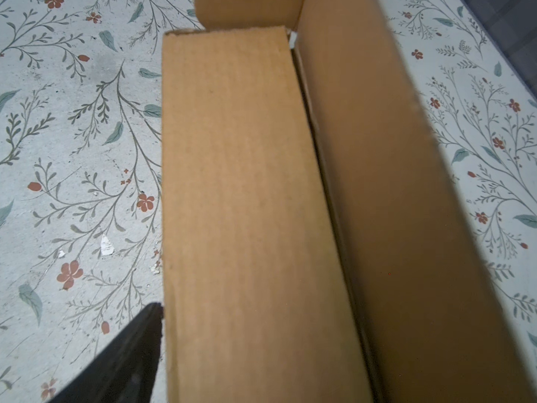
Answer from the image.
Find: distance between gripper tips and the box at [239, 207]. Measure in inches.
1.9 in

